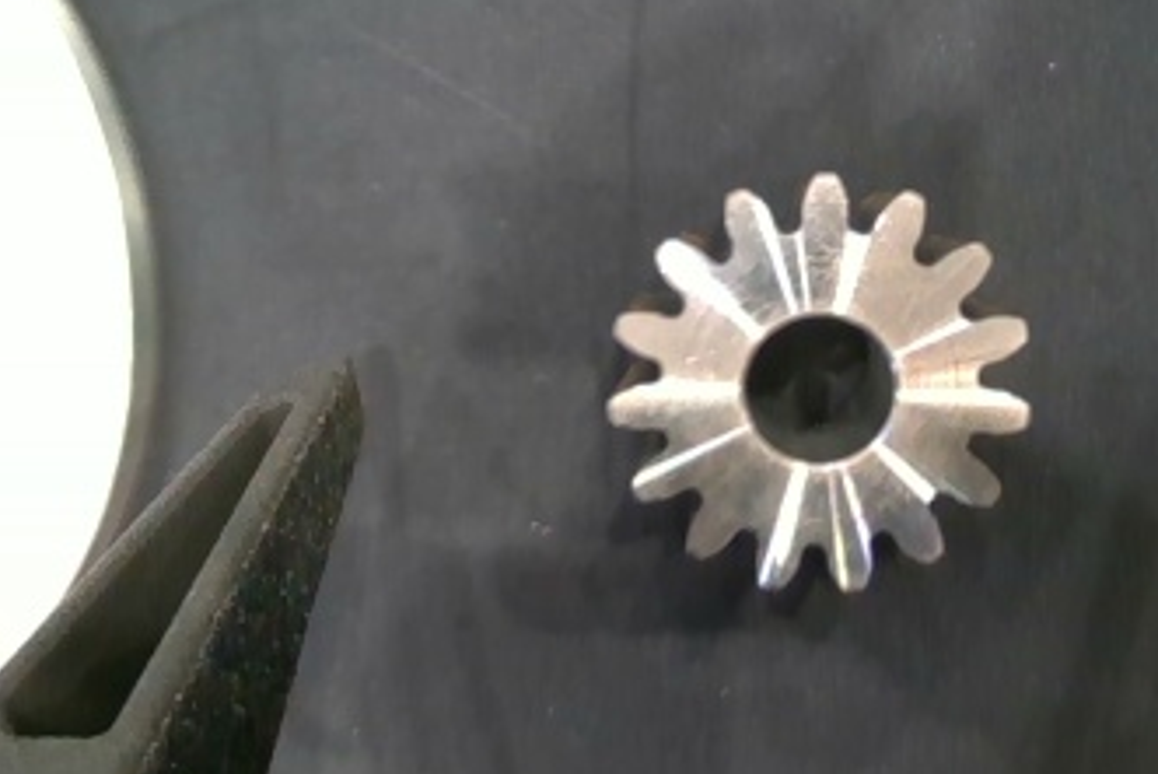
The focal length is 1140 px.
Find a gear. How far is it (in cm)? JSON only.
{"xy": [820, 404], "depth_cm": 12.4}
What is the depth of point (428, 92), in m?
0.132
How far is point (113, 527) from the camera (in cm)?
14.2
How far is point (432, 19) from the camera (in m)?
0.130
